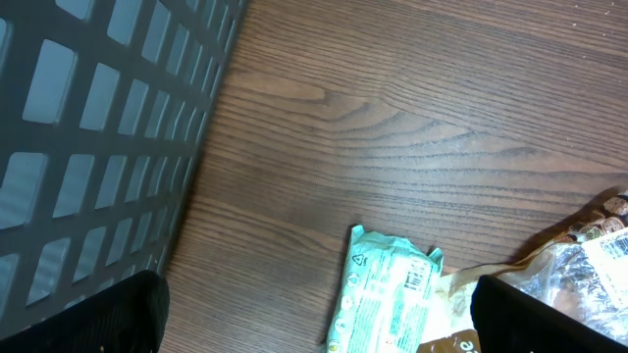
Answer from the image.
what is the distance from camera to the spot at (x=416, y=150) minus the distance to the spot at (x=33, y=124)
(Unit: cm) Return JSON. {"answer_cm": 17.5}
The spot at (x=134, y=324) is how far from the camera in cm? Return JSON. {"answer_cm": 8.3}
Looking at this photo, what's the depth of the spot at (x=253, y=140) in cm? Return JSON. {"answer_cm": 28.6}
Find the depth of the spot at (x=159, y=186). (Unit: cm) Return JSON. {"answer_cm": 21.5}
15 centimetres — is the spot at (x=273, y=272) closer than that to the camera? Return JSON. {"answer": false}
What depth would a depth sensor at the camera report for the spot at (x=509, y=184) in cm? Return JSON. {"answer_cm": 27.2}
